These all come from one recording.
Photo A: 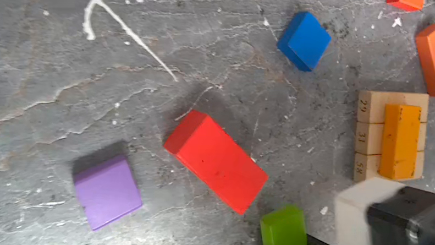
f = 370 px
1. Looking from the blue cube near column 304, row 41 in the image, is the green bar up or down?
down
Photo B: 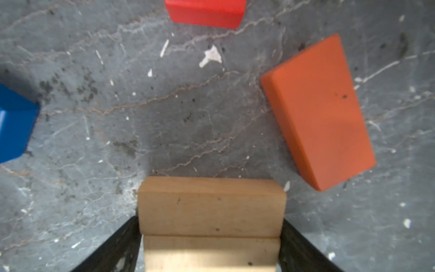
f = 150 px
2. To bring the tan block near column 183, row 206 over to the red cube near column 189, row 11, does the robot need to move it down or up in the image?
up
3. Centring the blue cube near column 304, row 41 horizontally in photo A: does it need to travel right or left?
left
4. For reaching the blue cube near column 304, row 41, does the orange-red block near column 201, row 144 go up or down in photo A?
up
